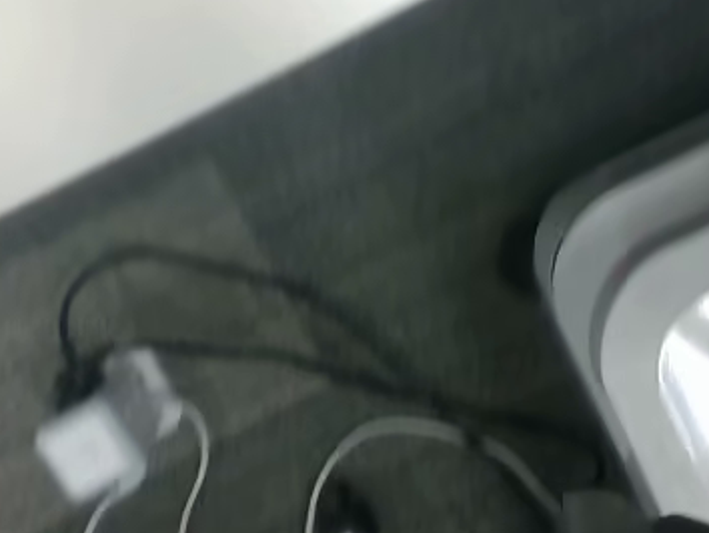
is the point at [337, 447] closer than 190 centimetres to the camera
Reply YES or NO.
YES

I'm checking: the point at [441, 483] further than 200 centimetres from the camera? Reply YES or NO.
NO

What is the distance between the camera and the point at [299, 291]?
About 85.1 centimetres

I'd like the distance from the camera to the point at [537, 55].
About 82.4 centimetres

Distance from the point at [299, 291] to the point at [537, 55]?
About 22.8 centimetres

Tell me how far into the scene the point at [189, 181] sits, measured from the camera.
About 83.3 centimetres

